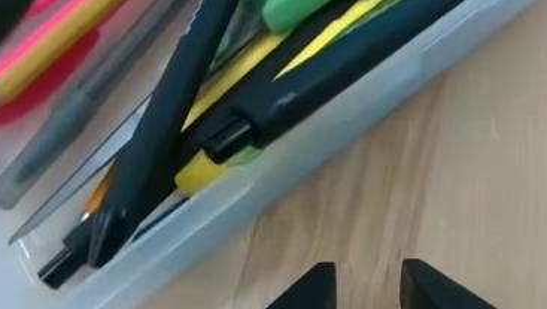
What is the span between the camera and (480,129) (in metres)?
0.139

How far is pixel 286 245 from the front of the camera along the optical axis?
138 millimetres

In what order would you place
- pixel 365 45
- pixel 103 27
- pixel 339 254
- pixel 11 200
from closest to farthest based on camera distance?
pixel 365 45 < pixel 339 254 < pixel 11 200 < pixel 103 27

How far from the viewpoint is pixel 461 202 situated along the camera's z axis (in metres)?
0.132

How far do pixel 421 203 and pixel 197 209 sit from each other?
63 millimetres

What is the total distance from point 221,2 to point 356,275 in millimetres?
82

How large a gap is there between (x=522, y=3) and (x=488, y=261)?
83mm

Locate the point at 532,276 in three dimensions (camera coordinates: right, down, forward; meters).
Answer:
(0.069, 0.032, 0.120)

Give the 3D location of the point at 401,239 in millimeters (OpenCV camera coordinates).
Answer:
(36, 24, 131)

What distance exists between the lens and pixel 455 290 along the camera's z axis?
0.271 feet

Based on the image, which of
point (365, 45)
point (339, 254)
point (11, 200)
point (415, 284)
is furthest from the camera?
point (11, 200)

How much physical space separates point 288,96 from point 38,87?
10.6 centimetres

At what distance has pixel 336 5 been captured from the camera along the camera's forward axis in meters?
0.126

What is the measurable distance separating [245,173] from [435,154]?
0.056 meters

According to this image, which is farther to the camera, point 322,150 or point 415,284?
point 322,150

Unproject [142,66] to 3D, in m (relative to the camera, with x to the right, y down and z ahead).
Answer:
(-0.044, -0.029, 0.173)

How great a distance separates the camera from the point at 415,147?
0.141 meters

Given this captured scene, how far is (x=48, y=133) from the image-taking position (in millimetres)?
163

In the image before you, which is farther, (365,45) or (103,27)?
(103,27)

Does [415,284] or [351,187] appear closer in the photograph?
[415,284]

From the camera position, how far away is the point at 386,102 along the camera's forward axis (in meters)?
0.145

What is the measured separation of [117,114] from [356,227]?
0.089 meters

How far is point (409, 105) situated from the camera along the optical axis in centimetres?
14.7
